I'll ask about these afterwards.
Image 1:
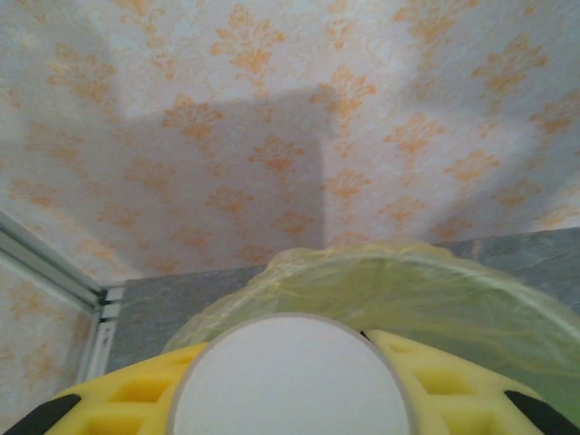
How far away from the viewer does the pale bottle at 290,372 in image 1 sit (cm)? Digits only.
5.9
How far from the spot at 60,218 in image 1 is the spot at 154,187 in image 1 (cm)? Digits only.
14.6
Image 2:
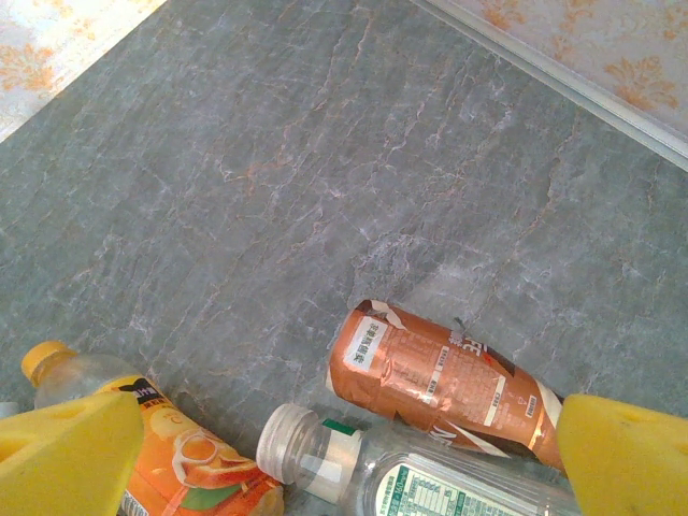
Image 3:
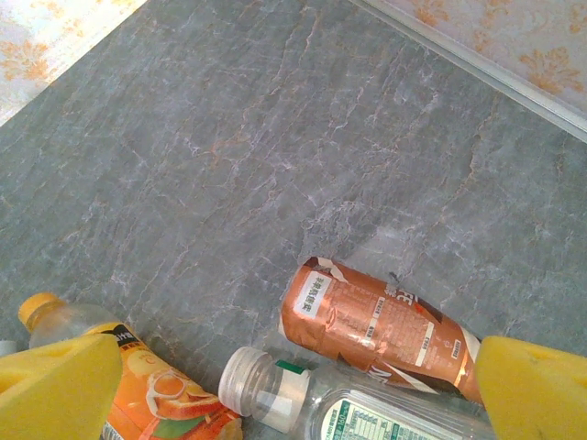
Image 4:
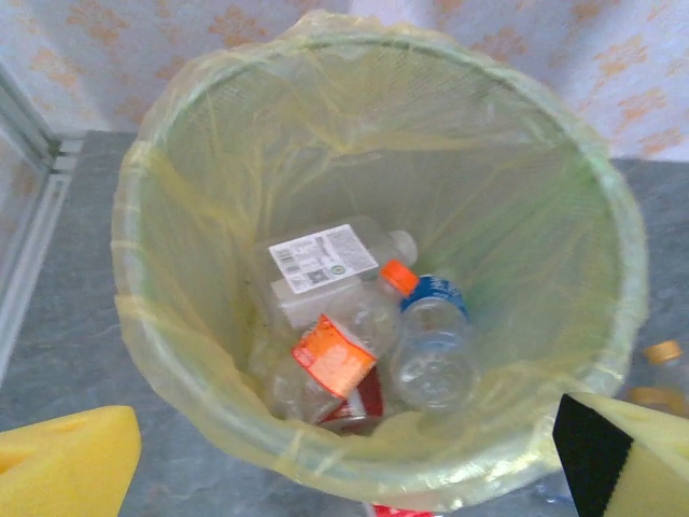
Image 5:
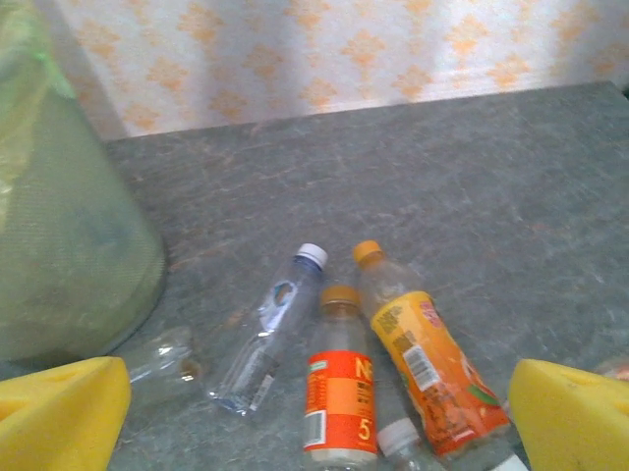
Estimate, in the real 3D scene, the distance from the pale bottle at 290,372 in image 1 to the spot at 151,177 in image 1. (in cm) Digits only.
37.5
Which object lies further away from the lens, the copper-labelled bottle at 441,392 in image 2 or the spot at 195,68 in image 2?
spot at 195,68 in image 2
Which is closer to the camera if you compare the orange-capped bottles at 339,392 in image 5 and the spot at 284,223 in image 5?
orange-capped bottles at 339,392 in image 5
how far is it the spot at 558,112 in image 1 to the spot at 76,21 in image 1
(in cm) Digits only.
43.2
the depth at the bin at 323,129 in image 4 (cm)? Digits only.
32.1
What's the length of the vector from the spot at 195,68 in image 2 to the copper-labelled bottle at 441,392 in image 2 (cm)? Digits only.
38.0
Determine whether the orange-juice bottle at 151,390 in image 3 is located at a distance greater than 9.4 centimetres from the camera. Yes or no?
Yes.
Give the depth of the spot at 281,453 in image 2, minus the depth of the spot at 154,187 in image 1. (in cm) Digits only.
-18.4
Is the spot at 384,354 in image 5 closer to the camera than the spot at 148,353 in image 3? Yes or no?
No.
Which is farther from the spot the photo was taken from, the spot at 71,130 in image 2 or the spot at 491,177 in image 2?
spot at 71,130 in image 2
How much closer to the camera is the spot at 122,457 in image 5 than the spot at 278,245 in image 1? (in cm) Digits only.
16.8
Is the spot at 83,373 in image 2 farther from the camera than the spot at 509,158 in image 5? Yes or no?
No.
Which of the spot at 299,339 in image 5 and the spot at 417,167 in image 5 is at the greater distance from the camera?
spot at 417,167 in image 5
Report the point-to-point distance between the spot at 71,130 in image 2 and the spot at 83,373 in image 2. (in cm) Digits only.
28.2
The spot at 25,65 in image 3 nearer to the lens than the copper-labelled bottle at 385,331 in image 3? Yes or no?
No.
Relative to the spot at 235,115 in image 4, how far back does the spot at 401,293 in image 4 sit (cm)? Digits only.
6.9
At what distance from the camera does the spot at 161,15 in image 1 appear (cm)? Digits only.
26.0
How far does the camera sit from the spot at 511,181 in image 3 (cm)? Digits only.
26.6
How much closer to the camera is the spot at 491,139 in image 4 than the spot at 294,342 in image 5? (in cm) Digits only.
9.3
